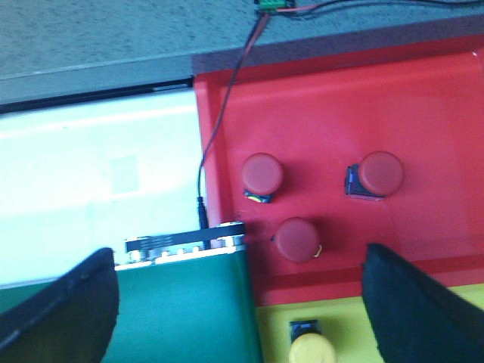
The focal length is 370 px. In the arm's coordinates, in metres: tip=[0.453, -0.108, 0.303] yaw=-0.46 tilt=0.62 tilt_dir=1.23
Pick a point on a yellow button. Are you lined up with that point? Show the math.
Yellow button: pixel (311, 348)
Spot straight below the gripper: (269, 270)
Error right in the image ≈ 0.032 m
Error up in the image ≈ -0.059 m
Image right, in the arm's axes = (cos(yaw), sin(yaw)) = (cos(-0.46), sin(-0.46)) = (0.896, -0.444)
Image up, in the arm's axes = (-sin(yaw), cos(yaw)) = (0.444, 0.896)
Move = error right × image right + error up × image up = 0.032 × (0.896, -0.444) + (-0.059) × (0.444, 0.896) = (0.002, -0.067) m
Goal = tip + move = (0.453, -0.108) + (0.002, -0.067) = (0.455, -0.175) m
Distance to move = √(0.002² + (-0.067)²) = 0.067 m
Lined up (within 0.02 m)? 0.067 ≥ 0.02, so no
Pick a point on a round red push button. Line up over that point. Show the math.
Round red push button: pixel (380, 172)
Spot straight below the gripper: (269, 270)
Error right in the image ≈ 0.099 m
Error up in the image ≈ 0.080 m
Image right, in the arm's axes = (cos(yaw), sin(yaw)) = (cos(-0.46), sin(-0.46)) = (0.896, -0.444)
Image up, in the arm's axes = (-sin(yaw), cos(yaw)) = (0.444, 0.896)
Move = error right × image right + error up × image up = 0.099 × (0.896, -0.444) + 0.080 × (0.444, 0.896) = (0.124, 0.028) m
Goal = tip + move = (0.453, -0.108) + (0.124, 0.028) = (0.577, -0.080) m
Distance to move = √(0.124² + 0.028²) = 0.127 m
Lined up already (within 0.02 m)? 0.127 ≥ 0.02, so no
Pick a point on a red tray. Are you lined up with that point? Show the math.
Red tray: pixel (409, 101)
Spot straight below the gripper: (269, 270)
Error right in the image ≈ 0.156 m
Error up in the image ≈ 0.173 m
Image right, in the arm's axes = (cos(yaw), sin(yaw)) = (cos(-0.46), sin(-0.46)) = (0.896, -0.444)
Image up, in the arm's axes = (-sin(yaw), cos(yaw)) = (0.444, 0.896)
Move = error right × image right + error up × image up = 0.156 × (0.896, -0.444) + 0.173 × (0.444, 0.896) = (0.217, 0.086) m
Goal = tip + move = (0.453, -0.108) + (0.217, 0.086) = (0.670, -0.022) m
Distance to move = √(0.217² + 0.086²) = 0.233 m
Lined up (within 0.02 m)? 0.233 ≥ 0.02, so no
